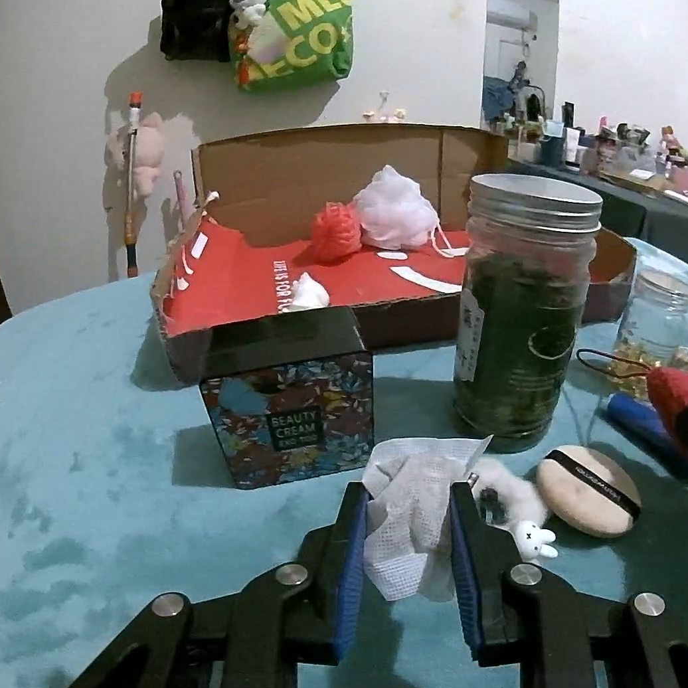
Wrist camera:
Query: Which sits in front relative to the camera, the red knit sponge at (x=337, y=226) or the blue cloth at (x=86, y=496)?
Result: Looks like the blue cloth.
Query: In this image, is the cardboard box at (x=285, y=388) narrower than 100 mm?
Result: yes
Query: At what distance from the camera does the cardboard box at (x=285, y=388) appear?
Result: About 153 mm.
